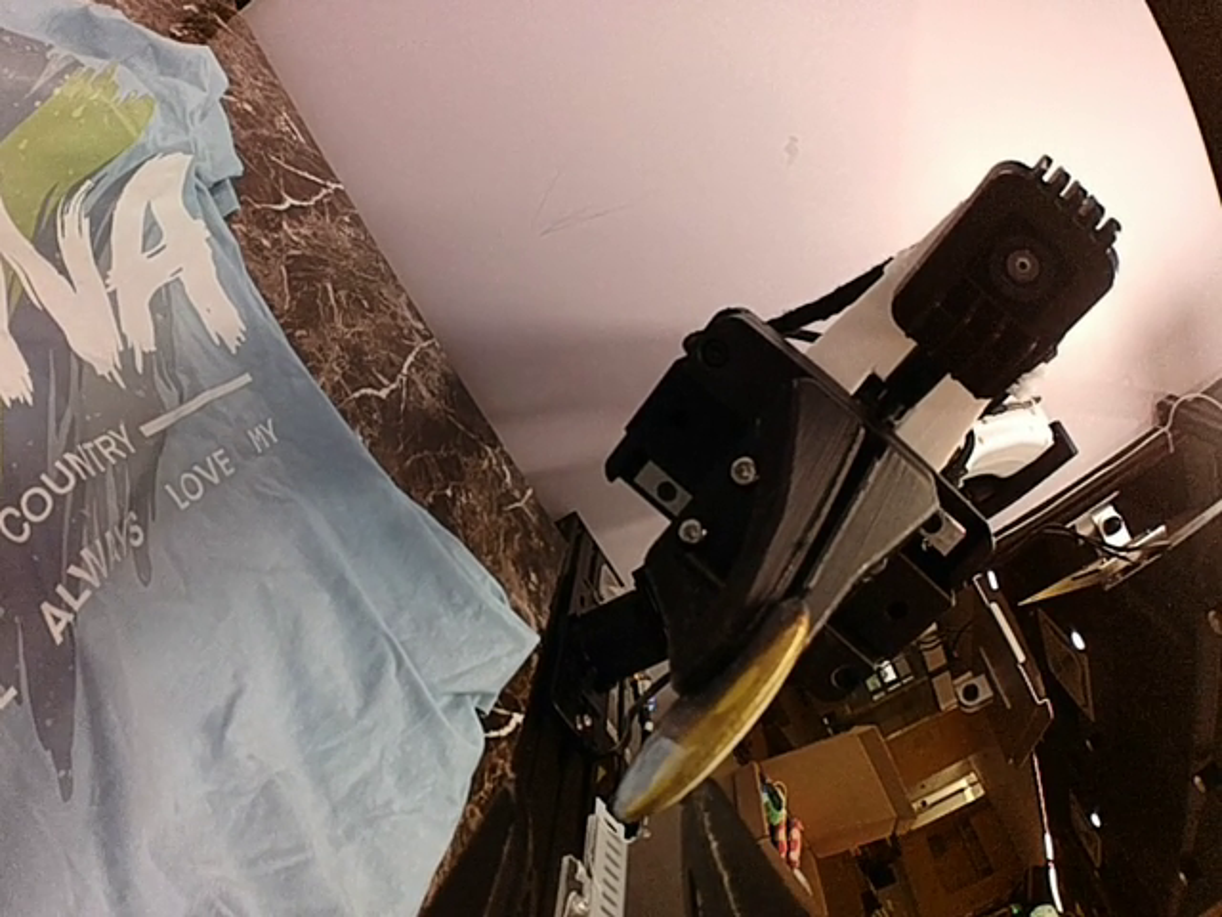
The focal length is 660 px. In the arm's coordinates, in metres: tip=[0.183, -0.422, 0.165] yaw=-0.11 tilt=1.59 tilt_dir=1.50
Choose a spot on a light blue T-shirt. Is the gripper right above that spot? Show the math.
Light blue T-shirt: pixel (252, 650)
Where the gripper would land: below the picture
Offset right in the picture ≈ -0.019 m
Offset up in the picture ≈ 0.108 m
Picture right, in the arm's axes = (cos(yaw), sin(yaw)) = (cos(-0.11), sin(-0.11)) = (0.994, -0.110)
Picture up, in the arm's axes = (-sin(yaw), cos(yaw)) = (0.110, 0.994)
Move = offset right · picture right + offset up · picture up = -0.019 · (0.994, -0.110) + 0.108 · (0.110, 0.994) = (-0.007, 0.109) m
New position = tip + move = (0.183, -0.422) + (-0.007, 0.109) = (0.176, -0.313) m
Distance to move = √((-0.007)² + 0.109²) = 0.109 m
Lined up (within 0.02 m)? 0.109 ≥ 0.02, so no
